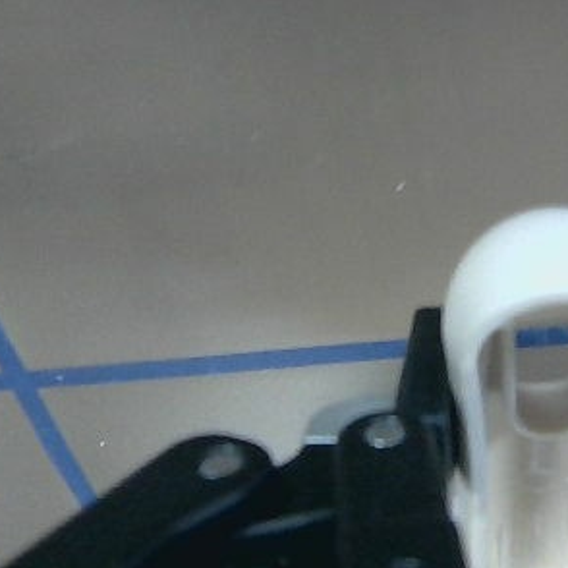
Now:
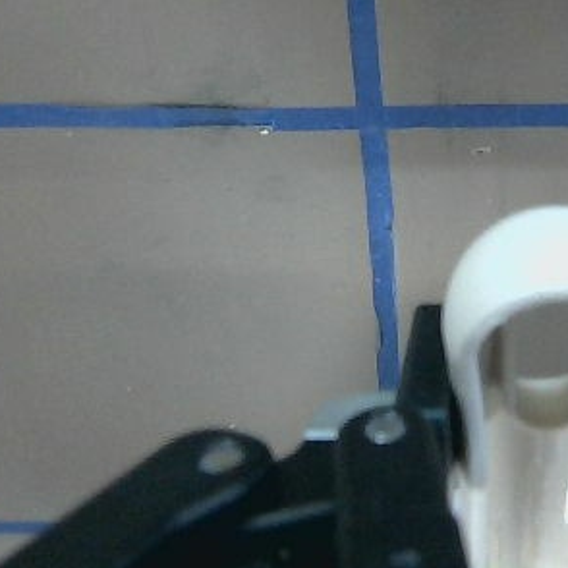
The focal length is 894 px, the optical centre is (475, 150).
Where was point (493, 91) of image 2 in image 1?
out of view
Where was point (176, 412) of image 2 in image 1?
[325, 109]
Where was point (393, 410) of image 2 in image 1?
on the gripper
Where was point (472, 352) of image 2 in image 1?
moved
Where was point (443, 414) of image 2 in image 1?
on the gripper
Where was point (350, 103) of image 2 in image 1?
out of view
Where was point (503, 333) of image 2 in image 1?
moved
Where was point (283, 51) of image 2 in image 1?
out of view
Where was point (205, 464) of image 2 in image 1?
on the gripper
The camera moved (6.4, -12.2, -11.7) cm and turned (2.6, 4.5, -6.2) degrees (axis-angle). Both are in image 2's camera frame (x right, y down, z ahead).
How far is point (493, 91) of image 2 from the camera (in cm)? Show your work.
Match in image 1: out of view, so can't triangulate
Estimated depth: about 31.8 cm
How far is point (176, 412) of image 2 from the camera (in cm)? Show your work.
Match in image 1: (325, 109)
Lens distortion: small
Without the rotation = (325, 109) rotated by (-2.6, -4.5, 6.2) degrees = (255, 129)
Parallax in y = 129 - 412 = -283 px
Pixels from centre = 129 - 150 = -21 px
Depth = (focal length * move down - pixels from centre * move ahead) / parallax = (894 * (-12.2) - (-21) * (-11.7)) / (-283) = (-10906.8 - 245.7) / (-283) = -11152.5 / (-283) = 39.4 cm
